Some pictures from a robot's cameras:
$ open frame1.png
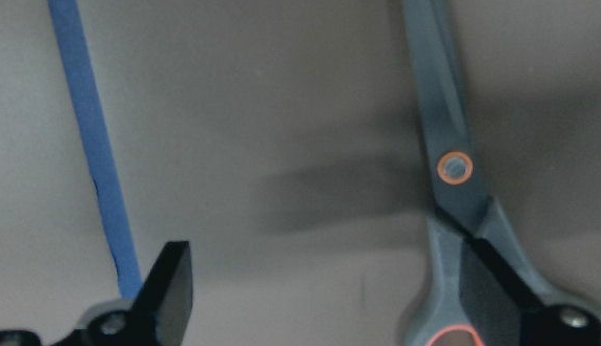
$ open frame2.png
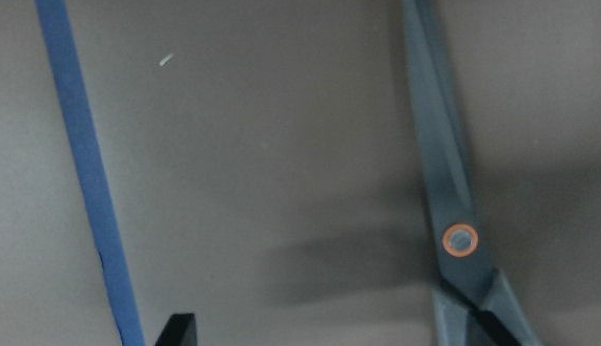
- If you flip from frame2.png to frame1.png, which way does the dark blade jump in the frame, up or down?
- Up
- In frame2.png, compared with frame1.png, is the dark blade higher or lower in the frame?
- Lower
